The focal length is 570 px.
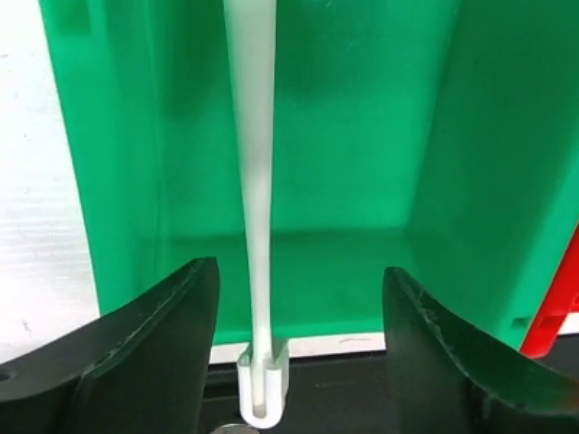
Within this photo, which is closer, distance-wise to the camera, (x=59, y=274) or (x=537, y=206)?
(x=537, y=206)

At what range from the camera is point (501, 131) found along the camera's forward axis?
15.8 cm

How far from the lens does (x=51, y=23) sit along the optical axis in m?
0.09

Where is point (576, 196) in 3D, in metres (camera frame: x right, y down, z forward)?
(0.070, -0.005, 0.135)

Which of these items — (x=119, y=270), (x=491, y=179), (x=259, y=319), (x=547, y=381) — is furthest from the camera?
(x=259, y=319)

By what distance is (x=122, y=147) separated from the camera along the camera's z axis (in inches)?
4.49

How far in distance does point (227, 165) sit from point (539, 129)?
109 mm

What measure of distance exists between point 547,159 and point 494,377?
0.264 feet

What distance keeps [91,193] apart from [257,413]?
122 millimetres

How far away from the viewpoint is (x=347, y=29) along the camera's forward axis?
18.1 cm

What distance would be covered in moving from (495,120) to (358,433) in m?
0.24

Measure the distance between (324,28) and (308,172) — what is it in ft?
0.18

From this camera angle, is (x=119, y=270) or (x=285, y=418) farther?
(x=285, y=418)

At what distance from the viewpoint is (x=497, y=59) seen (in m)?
0.16

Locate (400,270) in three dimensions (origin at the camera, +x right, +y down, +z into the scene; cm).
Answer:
(2.7, 1.3, 13.5)

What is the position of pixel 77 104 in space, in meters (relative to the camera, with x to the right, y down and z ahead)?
(-0.038, -0.020, 0.103)

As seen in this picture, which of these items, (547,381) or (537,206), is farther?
(537,206)

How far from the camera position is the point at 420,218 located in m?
0.22

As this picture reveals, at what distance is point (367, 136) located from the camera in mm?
207

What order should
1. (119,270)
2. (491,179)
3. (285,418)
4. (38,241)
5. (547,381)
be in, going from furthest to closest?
1. (285,418)
2. (38,241)
3. (491,179)
4. (119,270)
5. (547,381)

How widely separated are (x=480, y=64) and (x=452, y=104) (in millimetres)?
22

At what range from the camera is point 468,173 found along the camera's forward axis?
0.18 metres

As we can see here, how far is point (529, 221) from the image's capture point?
146 mm
